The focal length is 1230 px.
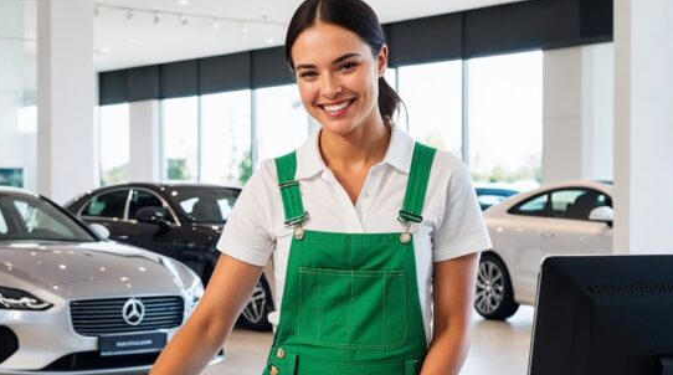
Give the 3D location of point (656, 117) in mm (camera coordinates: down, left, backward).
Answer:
(-430, -1965, -7622)

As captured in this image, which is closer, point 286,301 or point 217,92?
point 286,301

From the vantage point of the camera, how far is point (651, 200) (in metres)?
7.58

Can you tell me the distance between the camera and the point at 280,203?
233cm

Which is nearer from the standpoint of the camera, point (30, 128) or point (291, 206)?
point (291, 206)

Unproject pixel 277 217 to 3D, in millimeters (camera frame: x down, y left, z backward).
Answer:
(58, 112, -2331)

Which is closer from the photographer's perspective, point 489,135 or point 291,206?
point 291,206

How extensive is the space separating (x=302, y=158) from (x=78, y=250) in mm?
4912

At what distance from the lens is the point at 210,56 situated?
23.8m

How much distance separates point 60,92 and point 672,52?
8026 millimetres

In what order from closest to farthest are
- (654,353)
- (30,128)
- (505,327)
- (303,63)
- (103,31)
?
(654,353), (303,63), (505,327), (30,128), (103,31)

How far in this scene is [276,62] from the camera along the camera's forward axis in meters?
22.1

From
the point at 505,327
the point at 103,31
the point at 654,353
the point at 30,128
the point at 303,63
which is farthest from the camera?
the point at 103,31

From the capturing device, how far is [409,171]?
2.31 metres

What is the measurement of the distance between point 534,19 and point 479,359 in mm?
9692

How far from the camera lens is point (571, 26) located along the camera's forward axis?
1662 centimetres

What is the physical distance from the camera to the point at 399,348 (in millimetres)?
2243

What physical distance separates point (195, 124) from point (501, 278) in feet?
47.7

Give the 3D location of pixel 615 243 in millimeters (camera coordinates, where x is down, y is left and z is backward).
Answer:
(356, -1751, -7769)

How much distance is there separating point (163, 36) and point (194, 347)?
63.1ft

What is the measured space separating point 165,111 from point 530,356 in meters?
23.7

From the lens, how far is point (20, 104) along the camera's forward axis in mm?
15978

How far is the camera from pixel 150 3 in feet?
57.5
